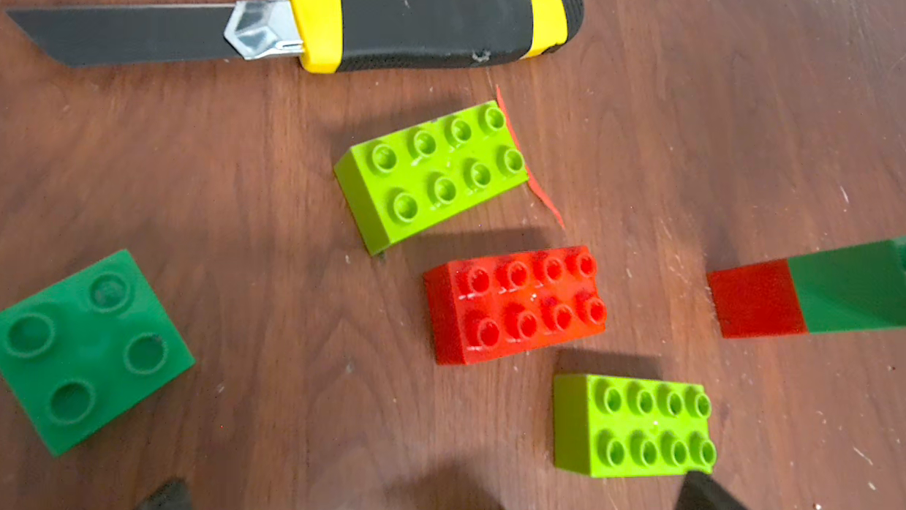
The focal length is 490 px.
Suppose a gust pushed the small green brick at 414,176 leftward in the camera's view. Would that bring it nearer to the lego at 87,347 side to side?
yes
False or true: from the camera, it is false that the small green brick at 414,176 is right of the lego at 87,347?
false
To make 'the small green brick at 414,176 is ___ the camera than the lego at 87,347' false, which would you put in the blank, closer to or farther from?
closer to
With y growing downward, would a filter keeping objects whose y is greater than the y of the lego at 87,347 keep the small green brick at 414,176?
no
